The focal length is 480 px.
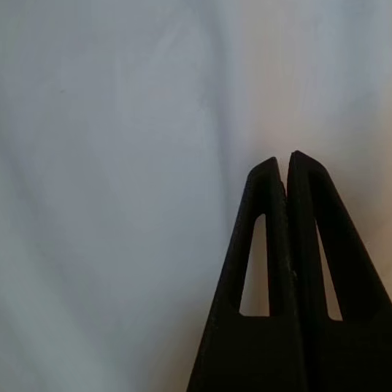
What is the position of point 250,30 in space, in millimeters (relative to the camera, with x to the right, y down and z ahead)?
(17, -53, 150)

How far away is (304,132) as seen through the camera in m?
0.146

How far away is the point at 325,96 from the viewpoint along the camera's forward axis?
146 millimetres

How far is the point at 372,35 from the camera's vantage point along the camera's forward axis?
0.473 ft

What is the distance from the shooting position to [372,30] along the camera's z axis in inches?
5.68

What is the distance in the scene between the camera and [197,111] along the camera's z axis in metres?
0.152

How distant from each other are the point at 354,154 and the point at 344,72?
1.05 inches

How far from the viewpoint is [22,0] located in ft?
0.562

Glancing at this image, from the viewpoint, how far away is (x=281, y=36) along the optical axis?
0.488 feet

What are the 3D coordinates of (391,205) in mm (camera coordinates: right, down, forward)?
(60, 3, 141)

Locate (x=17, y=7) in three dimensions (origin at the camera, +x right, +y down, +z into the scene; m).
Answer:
(-0.062, -0.066, 0.172)

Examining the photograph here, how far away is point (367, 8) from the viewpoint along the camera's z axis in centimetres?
14.4

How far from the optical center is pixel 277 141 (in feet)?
0.477
